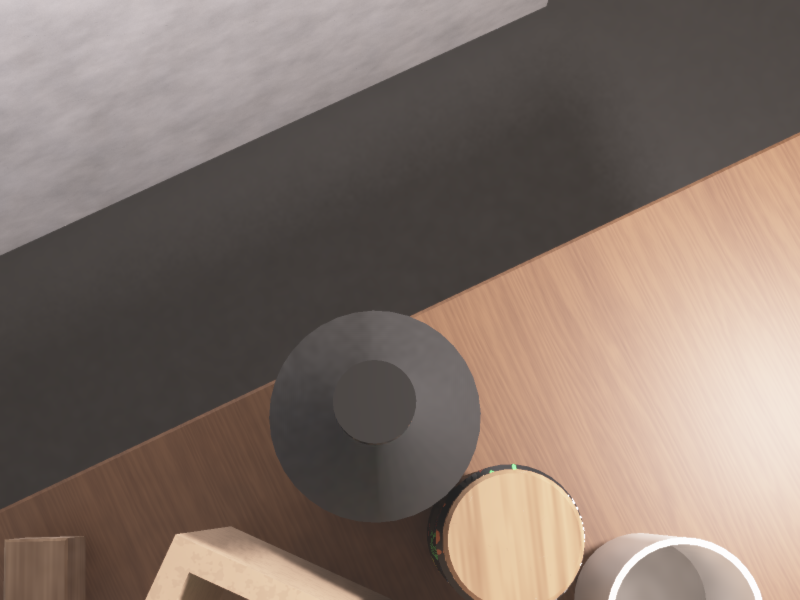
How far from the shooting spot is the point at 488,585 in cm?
64.7

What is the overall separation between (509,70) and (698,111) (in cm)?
20.6

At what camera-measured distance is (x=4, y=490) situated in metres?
1.404

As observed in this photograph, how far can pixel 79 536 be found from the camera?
784mm

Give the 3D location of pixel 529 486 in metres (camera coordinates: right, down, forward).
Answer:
(0.061, 0.088, 0.654)

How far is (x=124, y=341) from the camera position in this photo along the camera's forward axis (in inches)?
56.24

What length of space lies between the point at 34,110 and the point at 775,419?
634mm

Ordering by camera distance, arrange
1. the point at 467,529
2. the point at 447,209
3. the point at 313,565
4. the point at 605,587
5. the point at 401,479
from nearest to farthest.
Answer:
the point at 401,479 < the point at 467,529 < the point at 605,587 < the point at 313,565 < the point at 447,209

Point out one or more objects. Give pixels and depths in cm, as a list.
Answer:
- jar (507,535): 65.0 cm

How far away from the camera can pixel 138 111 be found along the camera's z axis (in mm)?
1221

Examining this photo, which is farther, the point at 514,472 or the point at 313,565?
the point at 313,565

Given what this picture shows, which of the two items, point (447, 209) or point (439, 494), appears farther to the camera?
point (447, 209)

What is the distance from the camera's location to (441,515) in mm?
670

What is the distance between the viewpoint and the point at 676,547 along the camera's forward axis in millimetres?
787

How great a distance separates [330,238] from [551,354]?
2.168 ft

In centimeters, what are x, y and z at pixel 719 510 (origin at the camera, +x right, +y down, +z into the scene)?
(18.5, 12.2, 80.2)

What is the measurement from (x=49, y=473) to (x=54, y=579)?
0.686 m

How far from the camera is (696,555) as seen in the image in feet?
2.490
